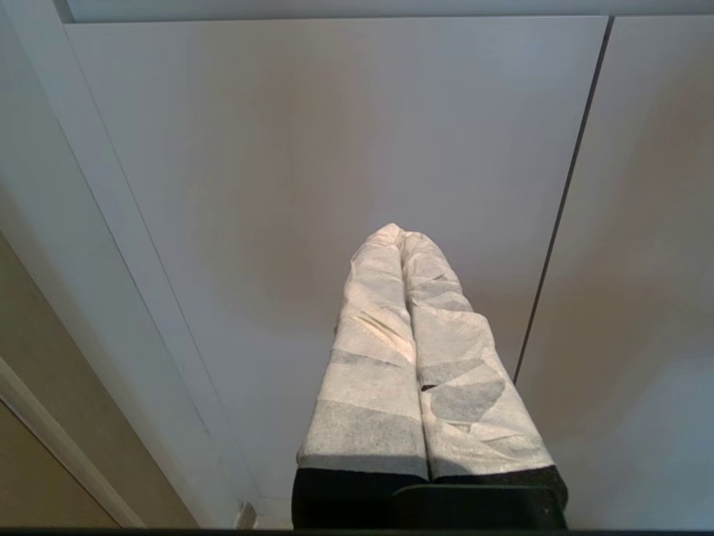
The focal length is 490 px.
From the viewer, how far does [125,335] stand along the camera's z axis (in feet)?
1.99

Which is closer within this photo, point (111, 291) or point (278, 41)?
point (278, 41)

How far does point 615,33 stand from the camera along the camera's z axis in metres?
0.36

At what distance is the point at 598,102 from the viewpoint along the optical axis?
1.305 ft

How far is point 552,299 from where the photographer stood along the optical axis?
53.4cm

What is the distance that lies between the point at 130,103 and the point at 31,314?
0.24 meters

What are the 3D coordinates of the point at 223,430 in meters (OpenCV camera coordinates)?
(-0.218, 0.266, 0.799)

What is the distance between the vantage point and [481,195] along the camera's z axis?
1.524ft

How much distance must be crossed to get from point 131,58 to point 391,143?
0.24m

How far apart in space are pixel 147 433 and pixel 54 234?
0.33 metres

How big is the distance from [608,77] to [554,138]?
0.06 meters

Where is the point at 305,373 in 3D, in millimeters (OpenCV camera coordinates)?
(-71, 145, 672)

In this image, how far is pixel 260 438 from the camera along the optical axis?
0.80 meters

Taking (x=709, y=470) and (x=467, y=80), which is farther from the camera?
(x=709, y=470)

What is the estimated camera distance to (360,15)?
1.245 ft

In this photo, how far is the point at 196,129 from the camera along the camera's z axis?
0.46 meters

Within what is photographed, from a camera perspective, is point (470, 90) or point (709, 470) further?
point (709, 470)

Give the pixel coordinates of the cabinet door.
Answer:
[325, 147]
